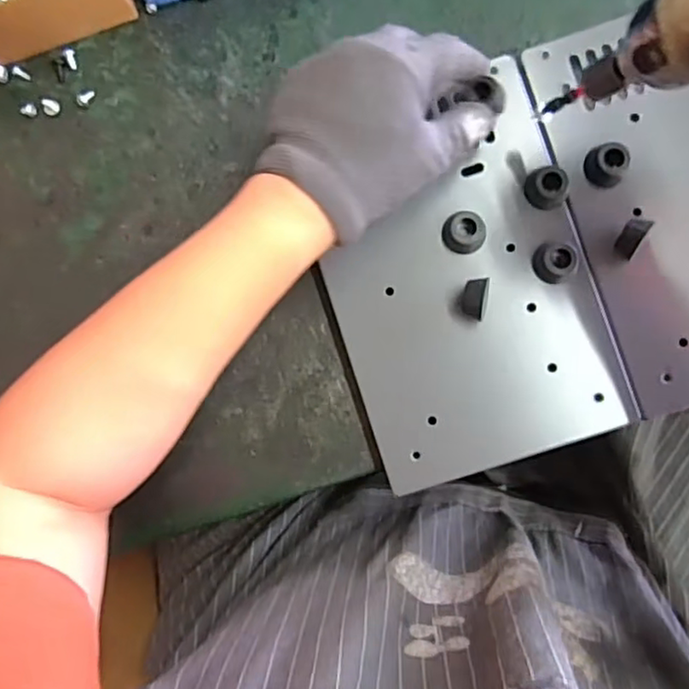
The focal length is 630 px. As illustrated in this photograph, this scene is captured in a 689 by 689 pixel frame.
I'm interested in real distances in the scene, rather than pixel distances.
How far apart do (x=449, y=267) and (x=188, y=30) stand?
0.23 metres

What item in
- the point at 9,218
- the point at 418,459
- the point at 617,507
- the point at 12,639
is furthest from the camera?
the point at 617,507

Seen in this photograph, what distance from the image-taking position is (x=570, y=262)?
0.35 metres

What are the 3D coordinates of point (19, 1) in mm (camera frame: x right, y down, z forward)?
(-188, -198, 361)

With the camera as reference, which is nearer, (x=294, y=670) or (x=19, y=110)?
(x=294, y=670)

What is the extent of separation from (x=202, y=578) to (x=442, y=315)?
0.970 feet

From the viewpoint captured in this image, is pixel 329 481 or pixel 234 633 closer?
pixel 234 633

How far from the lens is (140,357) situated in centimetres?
29.1

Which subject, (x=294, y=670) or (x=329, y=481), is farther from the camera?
(x=329, y=481)

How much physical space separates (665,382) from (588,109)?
167mm

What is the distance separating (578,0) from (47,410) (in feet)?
1.27

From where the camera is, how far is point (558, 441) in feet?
1.18

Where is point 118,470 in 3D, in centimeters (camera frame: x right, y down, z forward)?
(-10.7, 6.0, 29.8)

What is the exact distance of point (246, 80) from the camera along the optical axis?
398mm

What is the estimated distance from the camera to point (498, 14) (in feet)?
1.28

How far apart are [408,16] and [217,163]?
151 mm

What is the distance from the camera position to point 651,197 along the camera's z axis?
362 millimetres

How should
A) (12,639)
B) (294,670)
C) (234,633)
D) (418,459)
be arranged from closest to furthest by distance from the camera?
(12,639), (294,670), (234,633), (418,459)

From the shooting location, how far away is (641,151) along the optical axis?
366 millimetres

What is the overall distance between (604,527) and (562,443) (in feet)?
0.47

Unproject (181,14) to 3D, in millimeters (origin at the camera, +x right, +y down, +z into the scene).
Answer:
(-105, -212, 403)

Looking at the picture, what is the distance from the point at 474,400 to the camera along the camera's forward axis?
366 mm

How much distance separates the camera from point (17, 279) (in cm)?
40.1
